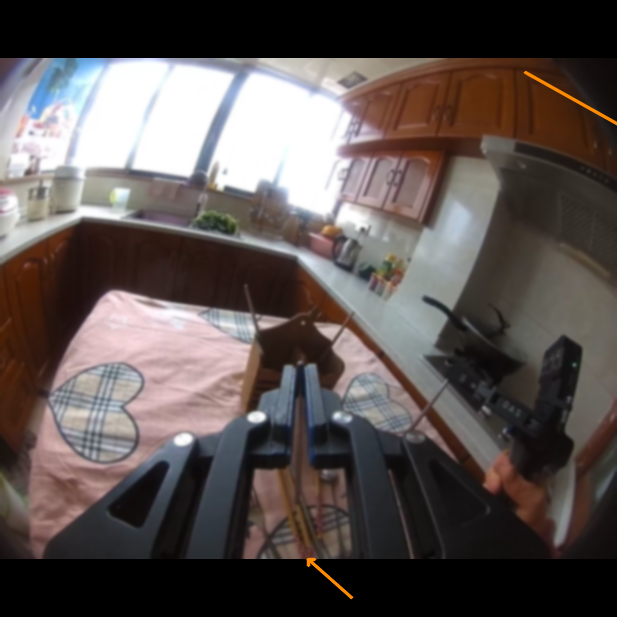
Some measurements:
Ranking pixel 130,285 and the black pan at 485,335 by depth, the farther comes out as pixel 130,285.
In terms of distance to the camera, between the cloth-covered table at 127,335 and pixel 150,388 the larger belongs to the cloth-covered table at 127,335.
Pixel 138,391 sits 31.7 cm from the camera.
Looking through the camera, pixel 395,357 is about 68.2 cm away.
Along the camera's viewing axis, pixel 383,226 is 156.8 cm out.
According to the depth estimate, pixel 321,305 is 114.1 cm from the camera.
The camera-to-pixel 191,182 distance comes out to 146.5 cm.
